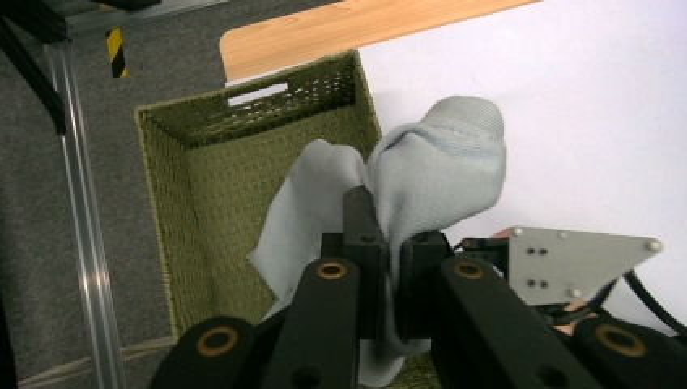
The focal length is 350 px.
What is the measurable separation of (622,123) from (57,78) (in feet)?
5.130

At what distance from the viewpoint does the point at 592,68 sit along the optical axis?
50.6 cm

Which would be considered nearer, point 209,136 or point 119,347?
point 209,136

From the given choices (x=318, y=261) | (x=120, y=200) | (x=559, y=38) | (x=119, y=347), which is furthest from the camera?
(x=120, y=200)

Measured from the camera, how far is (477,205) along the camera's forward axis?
93 millimetres

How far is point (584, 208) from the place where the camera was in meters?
0.474

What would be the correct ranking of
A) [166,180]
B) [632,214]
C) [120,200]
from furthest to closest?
1. [120,200]
2. [632,214]
3. [166,180]

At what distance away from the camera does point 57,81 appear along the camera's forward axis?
1186 mm

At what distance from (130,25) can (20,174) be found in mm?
629

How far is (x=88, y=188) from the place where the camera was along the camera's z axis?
113.0 cm

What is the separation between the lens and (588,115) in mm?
495

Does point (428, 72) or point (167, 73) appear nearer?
point (428, 72)

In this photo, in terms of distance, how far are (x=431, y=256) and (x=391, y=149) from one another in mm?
30

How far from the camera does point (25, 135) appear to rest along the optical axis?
1189mm

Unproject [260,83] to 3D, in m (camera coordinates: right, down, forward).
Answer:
(-0.093, -0.126, 0.399)

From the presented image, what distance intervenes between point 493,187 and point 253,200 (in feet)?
1.359

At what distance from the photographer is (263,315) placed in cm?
45.0

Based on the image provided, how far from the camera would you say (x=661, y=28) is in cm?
51.5

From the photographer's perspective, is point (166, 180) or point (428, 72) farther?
point (428, 72)

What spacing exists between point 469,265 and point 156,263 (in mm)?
1220

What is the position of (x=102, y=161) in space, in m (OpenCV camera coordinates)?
(-0.795, -0.109, 1.157)

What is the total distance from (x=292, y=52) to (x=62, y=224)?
1.080m

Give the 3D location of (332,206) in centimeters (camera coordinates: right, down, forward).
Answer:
(-0.4, 0.6, 15.8)
